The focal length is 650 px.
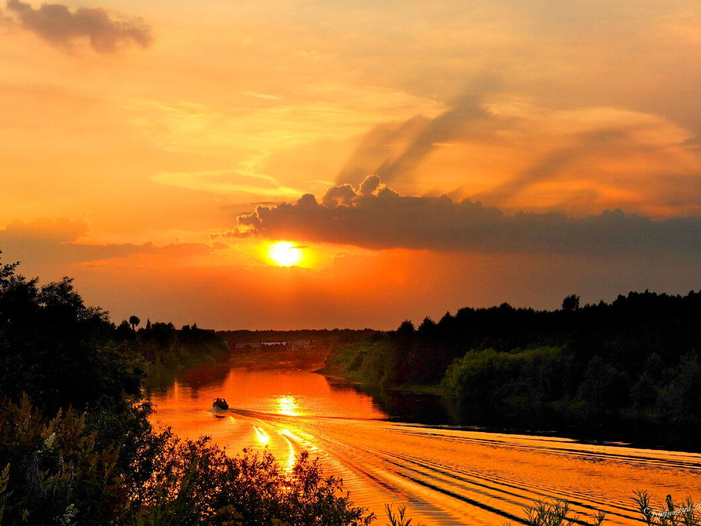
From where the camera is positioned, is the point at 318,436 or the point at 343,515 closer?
the point at 343,515

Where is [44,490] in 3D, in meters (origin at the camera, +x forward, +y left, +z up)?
(12.32, 5.81, -4.33)

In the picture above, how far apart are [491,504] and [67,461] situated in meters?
26.3

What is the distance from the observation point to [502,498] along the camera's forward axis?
35555 mm

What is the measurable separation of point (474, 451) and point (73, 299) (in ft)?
101

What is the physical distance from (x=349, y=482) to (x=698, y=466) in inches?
853

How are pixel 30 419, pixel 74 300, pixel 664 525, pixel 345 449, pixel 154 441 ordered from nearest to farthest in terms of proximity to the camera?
pixel 664 525
pixel 30 419
pixel 154 441
pixel 74 300
pixel 345 449

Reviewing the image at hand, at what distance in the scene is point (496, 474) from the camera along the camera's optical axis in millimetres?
41198

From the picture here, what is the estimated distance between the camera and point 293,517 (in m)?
17.8

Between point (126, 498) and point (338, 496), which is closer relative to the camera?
point (126, 498)

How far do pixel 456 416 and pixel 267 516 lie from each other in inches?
2420

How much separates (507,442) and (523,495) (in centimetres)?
1780

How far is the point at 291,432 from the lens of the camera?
212ft

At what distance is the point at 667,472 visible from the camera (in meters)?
40.1

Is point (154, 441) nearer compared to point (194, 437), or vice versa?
point (154, 441)

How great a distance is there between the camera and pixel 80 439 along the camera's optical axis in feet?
46.9

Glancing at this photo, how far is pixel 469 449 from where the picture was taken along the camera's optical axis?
166 ft

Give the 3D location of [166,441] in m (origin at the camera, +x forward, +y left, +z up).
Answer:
(35.45, 10.05, -9.75)

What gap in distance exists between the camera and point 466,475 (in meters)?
41.1

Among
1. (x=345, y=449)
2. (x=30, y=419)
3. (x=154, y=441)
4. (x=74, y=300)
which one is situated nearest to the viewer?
(x=30, y=419)

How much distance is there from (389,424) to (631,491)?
33195mm

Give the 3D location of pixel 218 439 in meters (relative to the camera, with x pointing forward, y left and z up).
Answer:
(60.60, 12.30, -16.45)

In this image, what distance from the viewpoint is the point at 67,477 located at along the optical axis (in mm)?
12234
